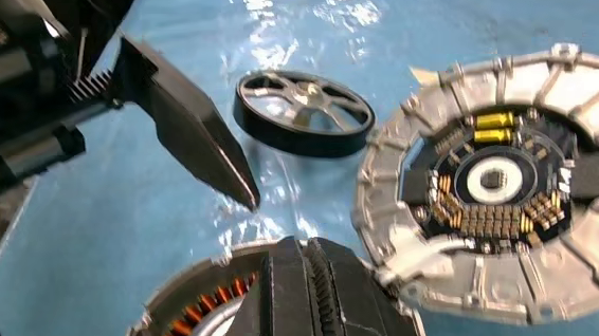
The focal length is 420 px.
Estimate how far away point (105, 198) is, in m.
0.25
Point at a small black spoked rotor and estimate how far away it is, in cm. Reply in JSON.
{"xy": [303, 113], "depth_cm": 23.7}
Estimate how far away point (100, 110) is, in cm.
16.1
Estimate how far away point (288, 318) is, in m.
0.07
